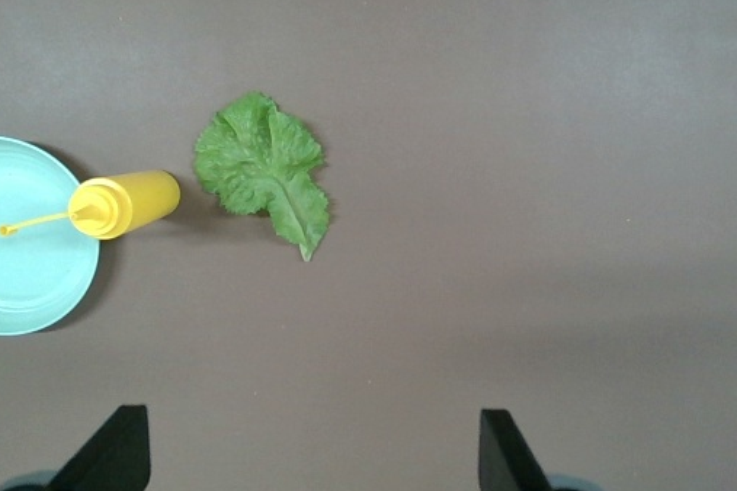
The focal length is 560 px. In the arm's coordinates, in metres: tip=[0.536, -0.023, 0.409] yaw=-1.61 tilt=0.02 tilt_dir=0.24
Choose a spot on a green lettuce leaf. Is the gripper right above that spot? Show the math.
Green lettuce leaf: pixel (258, 153)
Going straight down, the gripper lands at: (344, 236)
Error right in the image ~ -0.083 m
Error up in the image ~ 0.086 m
Image right, in the arm's axes = (cos(yaw), sin(yaw)) = (cos(-1.61), sin(-1.61)) = (-0.039, -0.999)
Image up, in the arm's axes = (-sin(yaw), cos(yaw)) = (0.999, -0.039)
Move = error right * image right + error up * image up = -0.083 * (-0.039, -0.999) + 0.086 * (0.999, -0.039) = (0.089, 0.080) m
New position = tip + move = (0.536, -0.023) + (0.089, 0.080) = (0.625, 0.057) m
Distance to move = sqrt(0.089**2 + 0.080**2) = 0.120 m
Lined up (within 0.02 m)? 0.120 >= 0.02, so no
